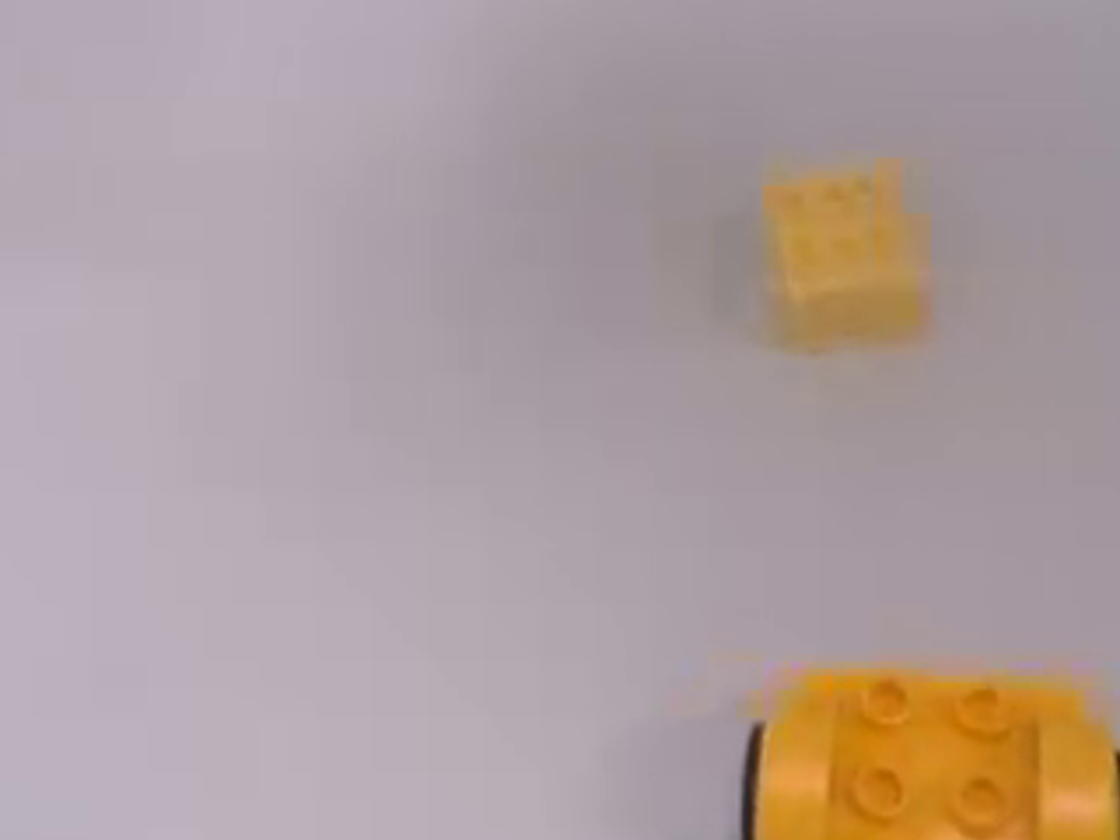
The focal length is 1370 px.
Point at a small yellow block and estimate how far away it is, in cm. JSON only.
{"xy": [852, 260], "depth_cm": 29.3}
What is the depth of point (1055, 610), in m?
0.26
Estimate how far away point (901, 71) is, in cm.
35.4
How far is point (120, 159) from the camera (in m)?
0.39
